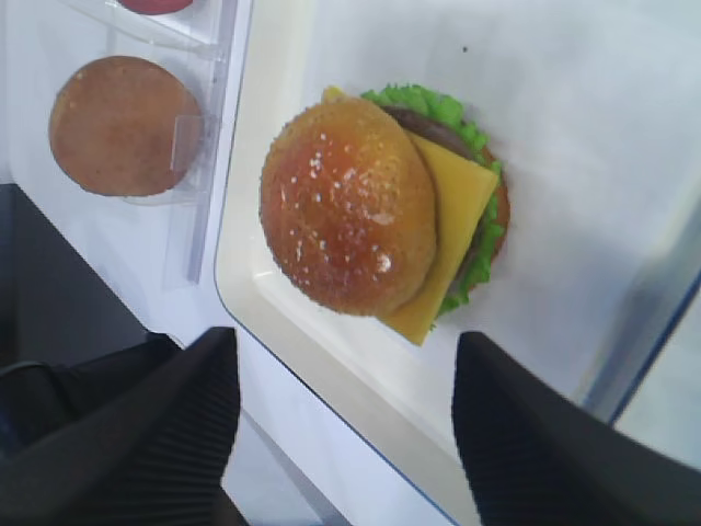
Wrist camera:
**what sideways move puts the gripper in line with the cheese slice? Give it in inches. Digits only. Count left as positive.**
-1.7

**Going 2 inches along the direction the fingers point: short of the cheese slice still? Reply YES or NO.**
YES.

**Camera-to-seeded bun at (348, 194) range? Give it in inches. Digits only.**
7.8

